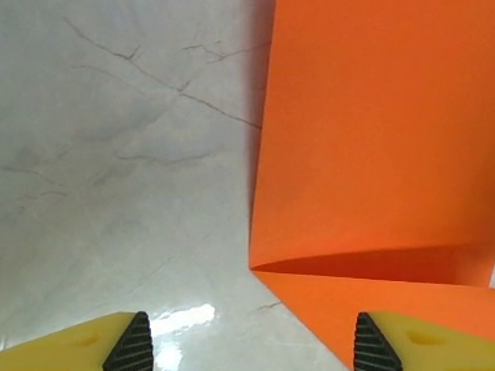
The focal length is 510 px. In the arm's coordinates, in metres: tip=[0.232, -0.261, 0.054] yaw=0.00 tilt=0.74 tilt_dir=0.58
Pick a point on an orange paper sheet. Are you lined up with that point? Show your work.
Orange paper sheet: at (416, 9)
Going straight down, the gripper lands at: (155, 281)
Gap right in the picture ≈ 0.066 m
Gap up in the picture ≈ 0.067 m
Picture right, in the arm's axes = (cos(yaw), sin(yaw)) = (cos(0.00), sin(0.00)) = (1.000, 0.000)
Picture up, in the arm's axes = (-sin(yaw), cos(yaw)) = (0.000, 1.000)
Move = gap right × picture right + gap up × picture up = 0.066 × (1.000, 0.000) + 0.067 × (0.000, 1.000) = (0.066, 0.067) m
Goal = tip + move = (0.232, -0.261) + (0.066, 0.067) = (0.298, -0.194) m
Length of the move = √(0.066² + 0.067²) = 0.094 m
Lined up (within 0.02 m)? 0.094 ≥ 0.02, so no
